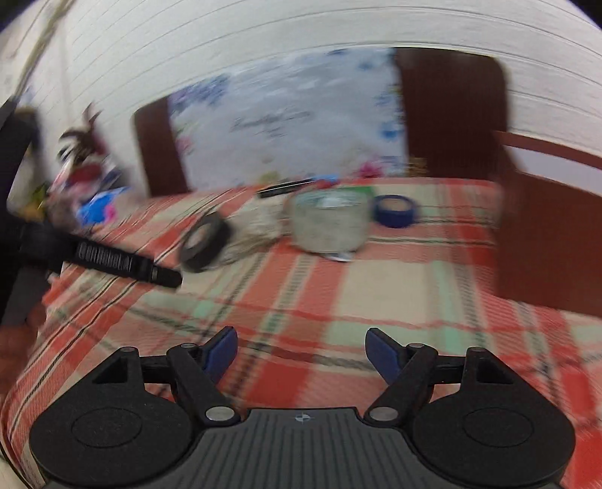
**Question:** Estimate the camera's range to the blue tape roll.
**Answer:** 30.8cm

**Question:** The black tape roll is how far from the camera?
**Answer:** 28.7cm

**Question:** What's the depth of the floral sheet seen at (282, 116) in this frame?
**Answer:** 45.7cm

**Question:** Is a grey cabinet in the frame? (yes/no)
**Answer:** No

